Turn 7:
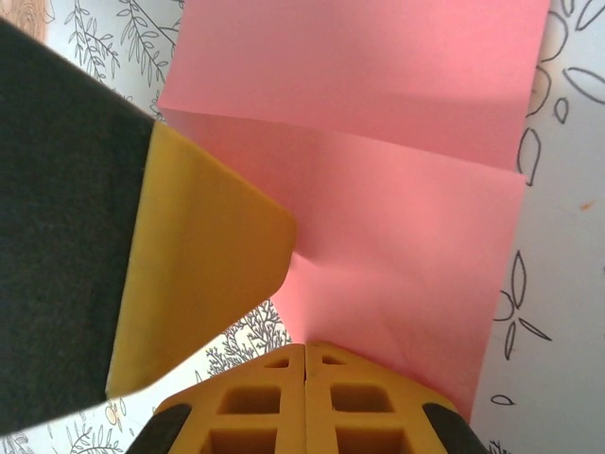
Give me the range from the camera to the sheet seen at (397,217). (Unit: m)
As far as I can tell, the sheet seen at (397,217) is 0.080 meters from the camera.
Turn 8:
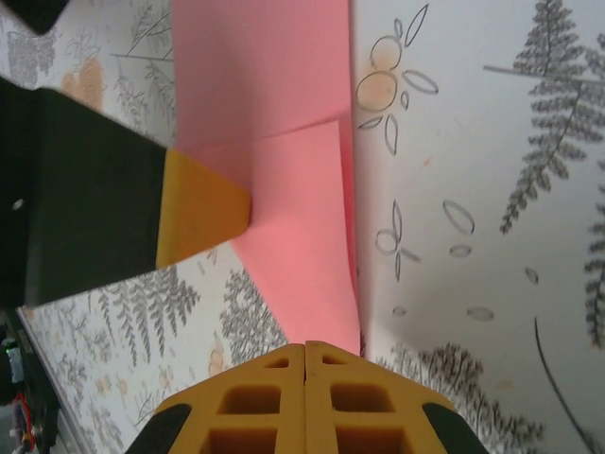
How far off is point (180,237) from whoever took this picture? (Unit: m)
From the lens, point (180,237) is about 0.110 meters away.
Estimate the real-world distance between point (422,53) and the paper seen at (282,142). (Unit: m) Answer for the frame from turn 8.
Taking depth into account, point (422,53) and the paper seen at (282,142) are 0.052 meters apart.
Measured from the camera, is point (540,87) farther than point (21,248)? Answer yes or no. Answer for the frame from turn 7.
yes
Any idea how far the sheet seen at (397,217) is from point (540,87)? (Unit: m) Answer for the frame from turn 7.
From the sheet seen at (397,217) to point (540,87) it is 0.036 meters.
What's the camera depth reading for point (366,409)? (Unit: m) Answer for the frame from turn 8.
Point (366,409) appears at a camera distance of 0.074 meters.
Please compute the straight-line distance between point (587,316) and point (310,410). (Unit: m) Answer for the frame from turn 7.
The distance of point (587,316) from point (310,410) is about 0.052 meters.
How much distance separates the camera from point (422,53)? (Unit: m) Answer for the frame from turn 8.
The range from the camera to point (422,53) is 0.094 meters.
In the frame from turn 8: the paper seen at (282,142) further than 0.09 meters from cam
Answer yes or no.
yes
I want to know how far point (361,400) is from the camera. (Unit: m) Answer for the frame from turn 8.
The camera depth at point (361,400) is 0.073 meters.
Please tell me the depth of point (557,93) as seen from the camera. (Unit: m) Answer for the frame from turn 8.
The z-distance from the camera to point (557,93) is 0.076 meters.
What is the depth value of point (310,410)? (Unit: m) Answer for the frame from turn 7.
Point (310,410) sits 0.062 meters from the camera.
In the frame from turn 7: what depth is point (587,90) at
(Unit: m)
The z-distance from the camera to point (587,90) is 0.065 meters.
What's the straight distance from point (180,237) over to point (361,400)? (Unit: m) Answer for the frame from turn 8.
Measured in 3D, the distance from point (180,237) to point (361,400) is 0.068 meters.
